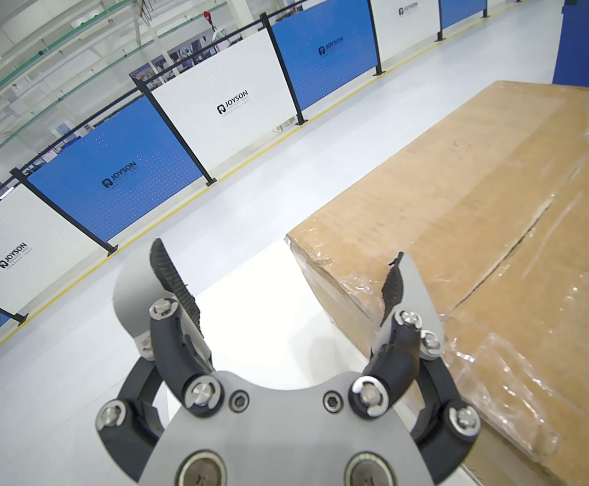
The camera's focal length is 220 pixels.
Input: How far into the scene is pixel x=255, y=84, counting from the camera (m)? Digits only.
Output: 2.36
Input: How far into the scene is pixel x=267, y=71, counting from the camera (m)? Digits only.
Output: 2.35
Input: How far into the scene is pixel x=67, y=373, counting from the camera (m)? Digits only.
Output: 1.45
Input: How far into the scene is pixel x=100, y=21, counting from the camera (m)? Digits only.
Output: 5.38
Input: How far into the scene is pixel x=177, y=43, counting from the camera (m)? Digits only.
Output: 7.66
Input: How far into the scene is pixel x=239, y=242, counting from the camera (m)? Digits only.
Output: 1.63
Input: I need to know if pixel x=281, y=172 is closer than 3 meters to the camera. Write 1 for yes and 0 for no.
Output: 1
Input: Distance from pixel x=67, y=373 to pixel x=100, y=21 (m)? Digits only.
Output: 9.09
